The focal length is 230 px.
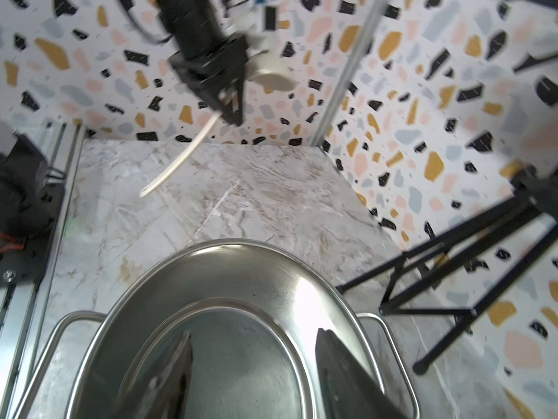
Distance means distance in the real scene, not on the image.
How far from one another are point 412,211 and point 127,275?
2.111ft

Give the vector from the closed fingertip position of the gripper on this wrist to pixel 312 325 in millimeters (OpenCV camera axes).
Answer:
(50, 87, 209)

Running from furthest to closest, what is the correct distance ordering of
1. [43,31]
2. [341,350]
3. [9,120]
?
1. [9,120]
2. [43,31]
3. [341,350]

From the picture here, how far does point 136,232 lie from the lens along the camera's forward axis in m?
0.418

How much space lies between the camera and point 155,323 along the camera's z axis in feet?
0.791

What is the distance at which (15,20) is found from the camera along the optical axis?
39.3cm

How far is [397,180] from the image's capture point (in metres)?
0.651

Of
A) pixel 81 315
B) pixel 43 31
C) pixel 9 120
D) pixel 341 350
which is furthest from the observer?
pixel 9 120

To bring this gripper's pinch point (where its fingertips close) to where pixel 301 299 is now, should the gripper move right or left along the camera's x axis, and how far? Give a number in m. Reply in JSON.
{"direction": "right", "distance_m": 0.036}

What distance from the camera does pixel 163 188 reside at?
1.655ft

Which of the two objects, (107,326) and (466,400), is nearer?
(107,326)

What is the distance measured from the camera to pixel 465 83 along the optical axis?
511 mm

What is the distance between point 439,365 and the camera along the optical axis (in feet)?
1.506

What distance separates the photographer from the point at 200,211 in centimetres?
49.9

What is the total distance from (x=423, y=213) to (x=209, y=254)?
54.4 centimetres

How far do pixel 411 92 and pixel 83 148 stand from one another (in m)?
0.792

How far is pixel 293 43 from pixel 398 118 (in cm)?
33.3

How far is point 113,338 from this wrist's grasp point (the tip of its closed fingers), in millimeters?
171

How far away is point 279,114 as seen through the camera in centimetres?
76.4

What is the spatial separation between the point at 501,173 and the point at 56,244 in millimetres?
800

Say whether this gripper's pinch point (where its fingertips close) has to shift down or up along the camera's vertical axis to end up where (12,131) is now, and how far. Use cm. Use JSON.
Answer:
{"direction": "up", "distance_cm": 15.0}

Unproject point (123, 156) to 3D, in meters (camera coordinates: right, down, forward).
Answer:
(-0.374, -0.119, 0.528)

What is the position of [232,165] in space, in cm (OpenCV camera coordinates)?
(-13.0, -11.3, 63.6)

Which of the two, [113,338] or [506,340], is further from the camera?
[506,340]

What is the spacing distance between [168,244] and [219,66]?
306 millimetres

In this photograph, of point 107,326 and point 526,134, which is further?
point 526,134

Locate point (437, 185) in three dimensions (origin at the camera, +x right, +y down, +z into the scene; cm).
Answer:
(35.5, -5.2, 57.2)
